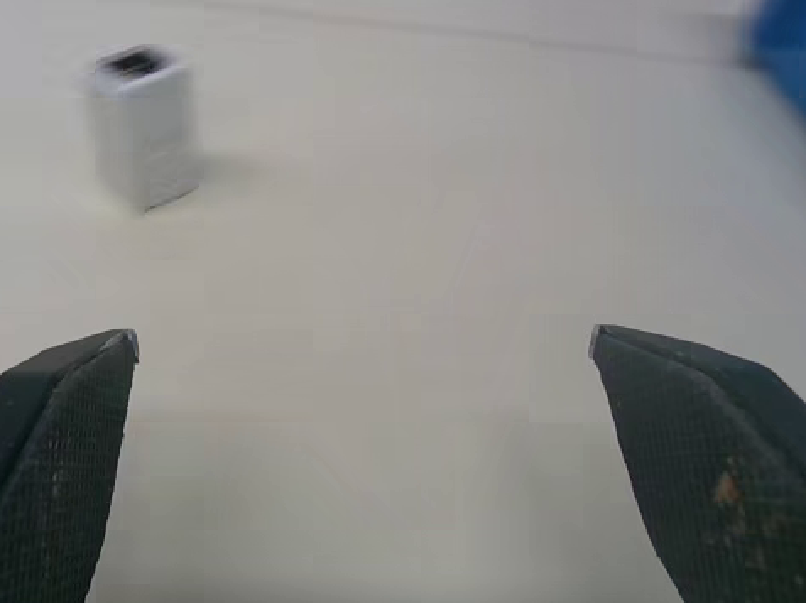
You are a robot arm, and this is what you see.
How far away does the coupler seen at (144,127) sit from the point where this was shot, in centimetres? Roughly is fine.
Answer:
Around 16 centimetres.
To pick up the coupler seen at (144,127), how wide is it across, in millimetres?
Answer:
Close to 25 millimetres.
